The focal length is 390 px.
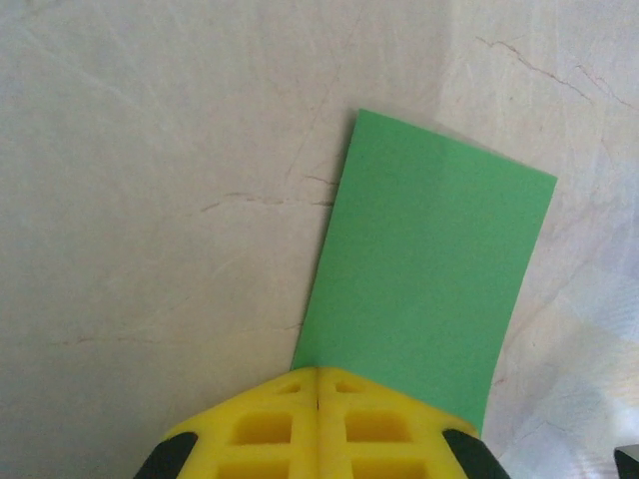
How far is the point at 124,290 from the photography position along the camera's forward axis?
0.062m

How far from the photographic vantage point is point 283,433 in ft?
0.236

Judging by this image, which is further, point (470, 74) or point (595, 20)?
point (595, 20)

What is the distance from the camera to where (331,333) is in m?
0.091

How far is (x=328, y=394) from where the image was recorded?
7.5 cm

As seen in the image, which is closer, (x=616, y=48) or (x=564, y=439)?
(x=616, y=48)

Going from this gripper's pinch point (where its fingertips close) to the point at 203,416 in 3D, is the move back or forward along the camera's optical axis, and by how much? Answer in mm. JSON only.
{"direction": "back", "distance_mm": 25}

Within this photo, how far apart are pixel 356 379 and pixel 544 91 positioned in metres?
0.100

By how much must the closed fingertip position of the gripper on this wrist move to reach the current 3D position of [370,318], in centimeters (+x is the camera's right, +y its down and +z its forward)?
(1.3, -1.6, 0.4)

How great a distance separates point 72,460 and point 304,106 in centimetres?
7.3

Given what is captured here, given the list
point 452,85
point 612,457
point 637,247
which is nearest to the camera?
point 452,85

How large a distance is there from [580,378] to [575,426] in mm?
52

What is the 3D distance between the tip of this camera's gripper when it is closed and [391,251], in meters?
0.037

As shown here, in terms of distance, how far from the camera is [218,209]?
2.64 inches

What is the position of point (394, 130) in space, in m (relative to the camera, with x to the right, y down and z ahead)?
(0.017, -0.023, 0.082)

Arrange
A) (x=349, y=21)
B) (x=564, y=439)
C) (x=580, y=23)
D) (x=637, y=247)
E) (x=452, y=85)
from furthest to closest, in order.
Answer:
(x=564, y=439) → (x=637, y=247) → (x=580, y=23) → (x=452, y=85) → (x=349, y=21)

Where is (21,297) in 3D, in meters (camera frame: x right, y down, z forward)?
(-0.041, 0.008, 0.054)

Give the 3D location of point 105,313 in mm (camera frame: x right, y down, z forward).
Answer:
(-33, 12, 61)

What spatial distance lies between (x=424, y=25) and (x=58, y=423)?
0.328 feet

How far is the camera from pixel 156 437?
0.241 feet

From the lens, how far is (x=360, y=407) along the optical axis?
0.071m

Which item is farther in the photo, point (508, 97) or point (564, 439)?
point (564, 439)

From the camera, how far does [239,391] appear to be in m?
0.082

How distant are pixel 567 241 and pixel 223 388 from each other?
148 millimetres

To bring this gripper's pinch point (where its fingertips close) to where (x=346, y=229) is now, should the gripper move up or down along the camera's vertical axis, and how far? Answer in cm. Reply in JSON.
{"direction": "up", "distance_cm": 3.8}

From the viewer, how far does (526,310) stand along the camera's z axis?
0.508ft

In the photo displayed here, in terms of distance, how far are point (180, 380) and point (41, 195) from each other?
4.0 centimetres
